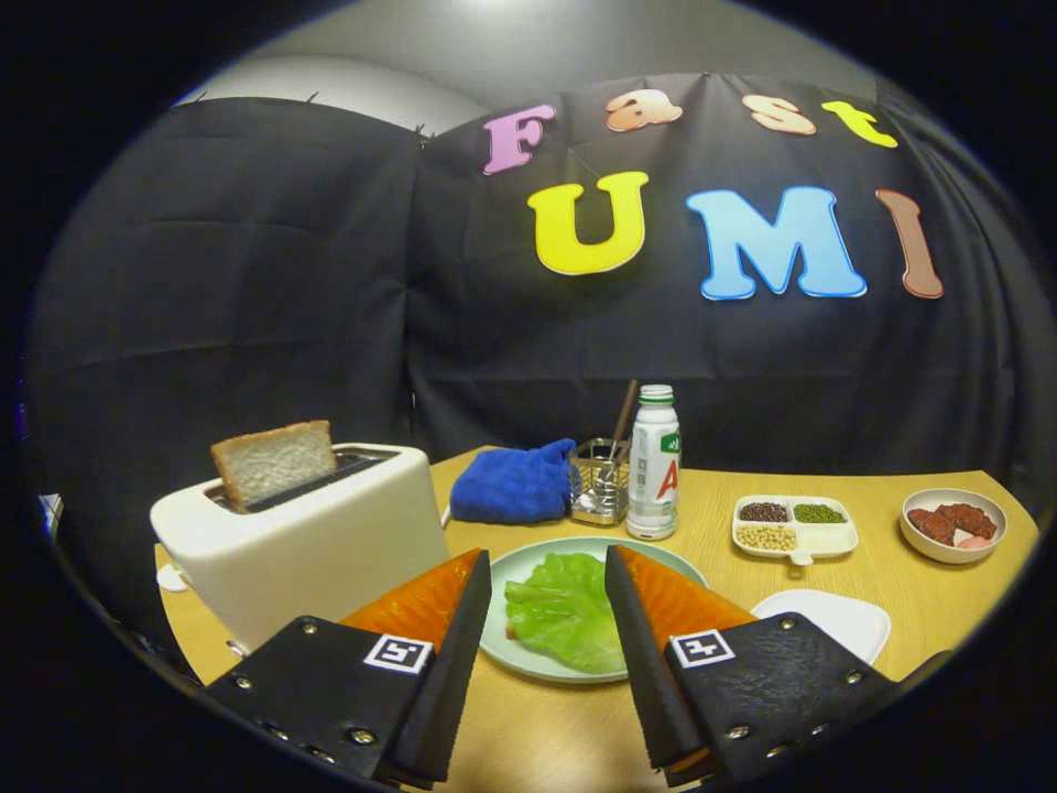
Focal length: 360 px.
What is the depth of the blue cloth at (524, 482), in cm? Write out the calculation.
Actual size ≈ 16.6 cm
Endpoints: (453, 487), (573, 479)
Apparent size = √((573 - 453)² + (487 - 479)²) = 120 px
Depth = focal length · actual size / apparent size = 360 · 16.6 / 120 = 49.8 cm
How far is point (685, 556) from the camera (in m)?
0.346
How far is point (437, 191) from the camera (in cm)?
93.0
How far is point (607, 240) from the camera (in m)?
0.726
